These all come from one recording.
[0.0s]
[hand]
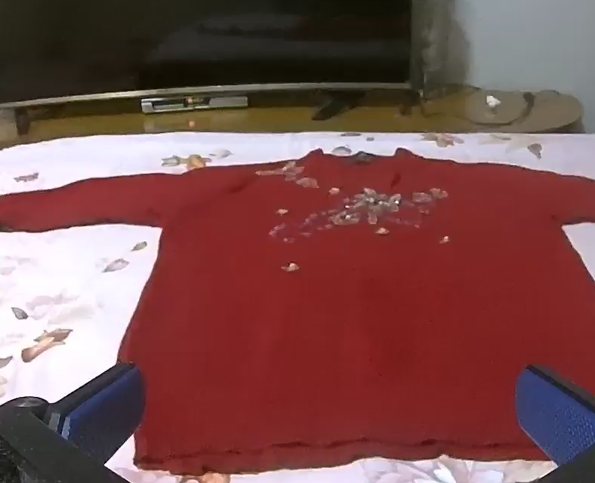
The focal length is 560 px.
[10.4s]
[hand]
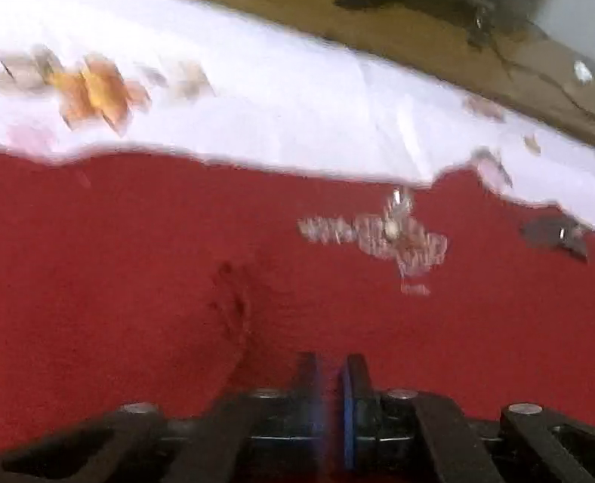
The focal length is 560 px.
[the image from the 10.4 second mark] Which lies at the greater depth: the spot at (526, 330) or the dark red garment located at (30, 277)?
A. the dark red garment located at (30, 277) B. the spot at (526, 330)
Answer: B
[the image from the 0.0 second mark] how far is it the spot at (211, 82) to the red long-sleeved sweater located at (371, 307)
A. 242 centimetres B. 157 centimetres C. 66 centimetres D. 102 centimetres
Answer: D
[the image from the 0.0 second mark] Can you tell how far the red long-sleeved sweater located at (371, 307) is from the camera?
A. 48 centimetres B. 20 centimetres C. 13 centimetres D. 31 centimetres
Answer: A
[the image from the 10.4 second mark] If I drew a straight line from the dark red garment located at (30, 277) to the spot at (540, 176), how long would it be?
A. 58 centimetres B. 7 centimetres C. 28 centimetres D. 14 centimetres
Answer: C
